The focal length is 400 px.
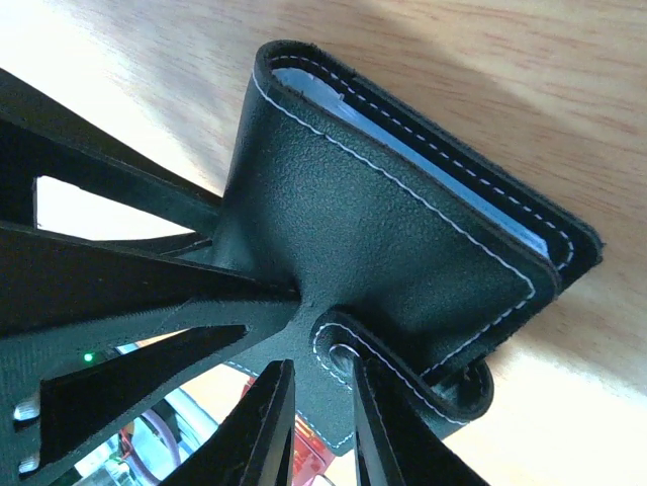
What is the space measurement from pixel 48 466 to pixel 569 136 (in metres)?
0.115

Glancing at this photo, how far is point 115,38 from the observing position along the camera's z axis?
0.448 feet

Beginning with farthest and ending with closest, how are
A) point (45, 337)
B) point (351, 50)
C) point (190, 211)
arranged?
point (190, 211), point (351, 50), point (45, 337)

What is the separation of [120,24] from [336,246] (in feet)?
0.363

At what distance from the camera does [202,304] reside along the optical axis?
80mm

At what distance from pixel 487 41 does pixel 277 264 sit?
0.216 ft

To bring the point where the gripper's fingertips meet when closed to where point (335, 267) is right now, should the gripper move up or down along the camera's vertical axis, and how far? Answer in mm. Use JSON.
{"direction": "up", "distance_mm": 28}

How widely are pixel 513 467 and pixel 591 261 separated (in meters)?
0.070

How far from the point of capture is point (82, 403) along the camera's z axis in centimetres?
8.8

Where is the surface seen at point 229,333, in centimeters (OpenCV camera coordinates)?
(-2.3, 2.4, 10.3)

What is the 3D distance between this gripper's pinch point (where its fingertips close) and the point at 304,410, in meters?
0.037

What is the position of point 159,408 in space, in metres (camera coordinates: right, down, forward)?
(-0.129, 0.134, 0.315)

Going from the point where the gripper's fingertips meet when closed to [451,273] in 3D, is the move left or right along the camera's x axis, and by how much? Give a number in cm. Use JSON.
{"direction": "right", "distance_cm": 2.3}

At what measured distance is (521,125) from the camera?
0.224 ft

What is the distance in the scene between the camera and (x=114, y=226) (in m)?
0.220

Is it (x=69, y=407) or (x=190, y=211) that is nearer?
(x=69, y=407)

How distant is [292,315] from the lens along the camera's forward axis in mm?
108

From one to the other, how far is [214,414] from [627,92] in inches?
10.58

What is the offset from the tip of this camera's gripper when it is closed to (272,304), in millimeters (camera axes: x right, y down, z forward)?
(-12, -18, 3)

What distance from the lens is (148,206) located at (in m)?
0.102

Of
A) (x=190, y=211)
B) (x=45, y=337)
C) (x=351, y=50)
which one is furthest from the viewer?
(x=190, y=211)

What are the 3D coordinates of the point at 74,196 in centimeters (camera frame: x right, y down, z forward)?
(-15.3, -2.7, 24.5)

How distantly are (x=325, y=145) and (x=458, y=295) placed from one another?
37 mm

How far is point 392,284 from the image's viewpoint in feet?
0.266

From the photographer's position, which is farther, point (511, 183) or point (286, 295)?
point (286, 295)

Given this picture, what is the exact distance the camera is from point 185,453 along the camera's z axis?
0.343m

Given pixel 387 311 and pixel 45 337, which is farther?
pixel 387 311
